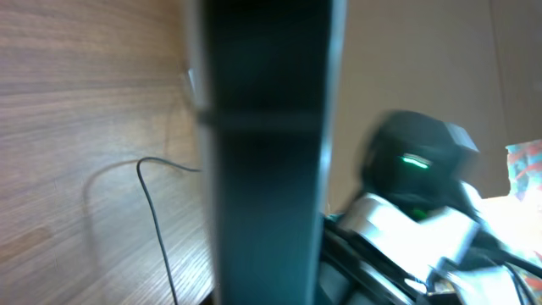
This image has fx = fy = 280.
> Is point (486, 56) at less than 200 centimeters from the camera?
Yes.
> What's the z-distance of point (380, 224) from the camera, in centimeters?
About 14.9 centimeters.
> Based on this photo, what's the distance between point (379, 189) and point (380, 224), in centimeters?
About 8.4 centimeters.
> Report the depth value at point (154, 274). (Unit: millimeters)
About 411 millimeters.
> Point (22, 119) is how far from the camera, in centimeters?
About 29.7 centimeters.
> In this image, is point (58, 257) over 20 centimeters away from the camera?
Yes.
